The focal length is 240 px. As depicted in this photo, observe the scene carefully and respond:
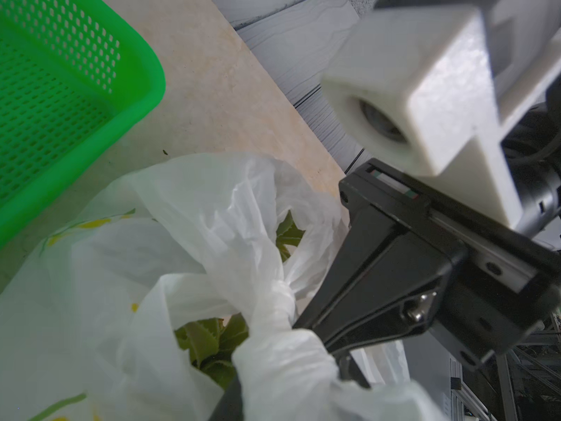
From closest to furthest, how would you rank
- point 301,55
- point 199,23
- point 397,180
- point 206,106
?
point 397,180, point 206,106, point 199,23, point 301,55

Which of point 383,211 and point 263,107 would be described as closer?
point 383,211

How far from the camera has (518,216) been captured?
0.282 ft

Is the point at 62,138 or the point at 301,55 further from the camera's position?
the point at 301,55

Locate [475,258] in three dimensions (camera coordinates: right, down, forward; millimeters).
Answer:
(80, 18, 92)

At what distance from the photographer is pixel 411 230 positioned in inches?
3.90

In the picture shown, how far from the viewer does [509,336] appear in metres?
0.091

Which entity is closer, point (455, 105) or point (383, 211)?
point (455, 105)

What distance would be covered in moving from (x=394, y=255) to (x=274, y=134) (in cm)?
47.0

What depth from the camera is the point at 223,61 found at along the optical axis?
0.511 meters

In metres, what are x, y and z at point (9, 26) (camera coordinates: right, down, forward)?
(-0.299, -0.191, 0.289)

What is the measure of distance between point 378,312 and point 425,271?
0.024 meters

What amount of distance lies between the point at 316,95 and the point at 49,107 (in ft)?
1.756

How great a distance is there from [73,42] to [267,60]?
42.6 cm

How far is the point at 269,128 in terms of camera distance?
1.722 feet

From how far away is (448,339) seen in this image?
0.113 metres

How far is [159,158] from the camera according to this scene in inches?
13.79

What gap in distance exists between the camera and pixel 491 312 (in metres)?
0.094

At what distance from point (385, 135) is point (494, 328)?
0.324 feet

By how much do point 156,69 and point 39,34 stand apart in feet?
0.439

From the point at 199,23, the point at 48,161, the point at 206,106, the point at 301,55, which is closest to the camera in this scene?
the point at 48,161

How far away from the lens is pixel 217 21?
0.545m

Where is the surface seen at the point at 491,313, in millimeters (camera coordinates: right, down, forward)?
(90, 41, 94)
